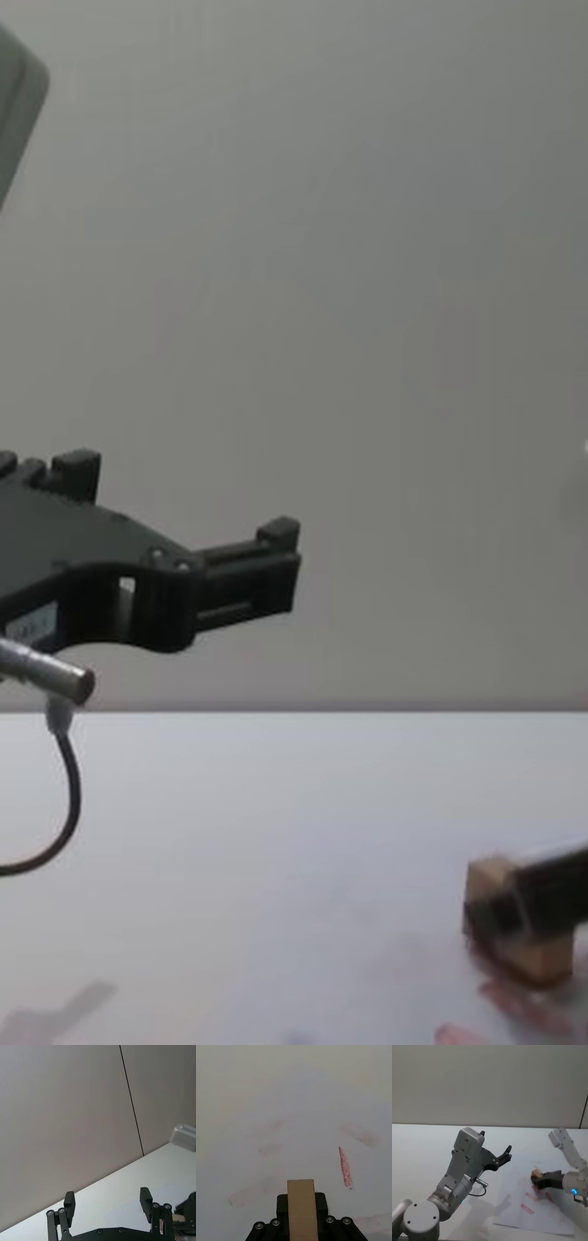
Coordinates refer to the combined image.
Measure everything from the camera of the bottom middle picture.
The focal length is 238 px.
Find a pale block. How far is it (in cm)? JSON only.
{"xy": [301, 1214], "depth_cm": 15.0}
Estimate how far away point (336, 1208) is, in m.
0.187
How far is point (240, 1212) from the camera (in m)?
0.196
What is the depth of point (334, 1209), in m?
0.187
